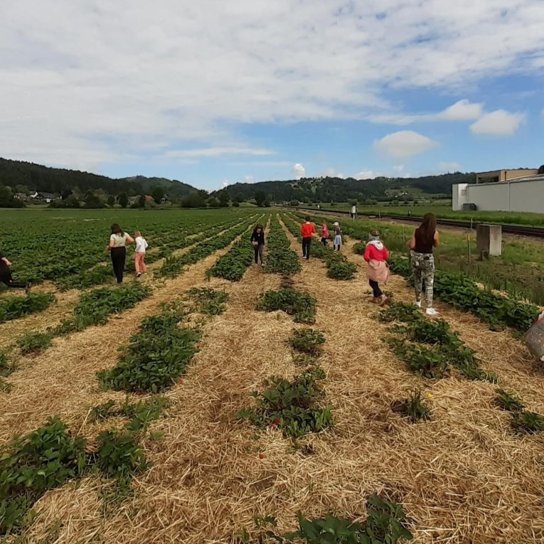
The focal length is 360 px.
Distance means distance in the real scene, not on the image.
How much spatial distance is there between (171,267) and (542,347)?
37.7 feet

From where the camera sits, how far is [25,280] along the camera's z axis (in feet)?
36.8

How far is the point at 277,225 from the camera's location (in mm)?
38756

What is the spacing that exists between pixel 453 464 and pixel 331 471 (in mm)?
1161

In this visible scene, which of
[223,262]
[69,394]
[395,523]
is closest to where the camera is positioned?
[395,523]

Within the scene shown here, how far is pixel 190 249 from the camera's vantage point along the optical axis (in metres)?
19.2

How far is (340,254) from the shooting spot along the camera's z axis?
15.9m

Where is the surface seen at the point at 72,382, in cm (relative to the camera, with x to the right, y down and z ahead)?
(-280, 155, 510)

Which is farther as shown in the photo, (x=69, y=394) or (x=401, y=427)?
(x=69, y=394)

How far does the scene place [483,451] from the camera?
3562mm

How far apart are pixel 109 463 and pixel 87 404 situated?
4.45 feet

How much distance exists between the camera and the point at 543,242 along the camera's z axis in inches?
738

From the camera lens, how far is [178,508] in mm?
2957

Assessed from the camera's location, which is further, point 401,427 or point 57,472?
point 401,427

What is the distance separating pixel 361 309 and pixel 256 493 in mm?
5811

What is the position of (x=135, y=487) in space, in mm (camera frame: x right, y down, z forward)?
(-1189, 1877, 3157)

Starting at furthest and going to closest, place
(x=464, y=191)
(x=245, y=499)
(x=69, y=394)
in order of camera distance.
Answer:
(x=464, y=191) > (x=69, y=394) > (x=245, y=499)

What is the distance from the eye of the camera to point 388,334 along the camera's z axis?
6.73m

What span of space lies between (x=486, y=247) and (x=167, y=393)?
1530 cm

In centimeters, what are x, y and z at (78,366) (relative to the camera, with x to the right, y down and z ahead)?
(-300, 147, 562)

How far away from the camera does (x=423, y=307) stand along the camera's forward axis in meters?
8.33

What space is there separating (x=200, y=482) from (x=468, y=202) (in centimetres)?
6336

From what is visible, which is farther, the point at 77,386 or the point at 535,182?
the point at 535,182
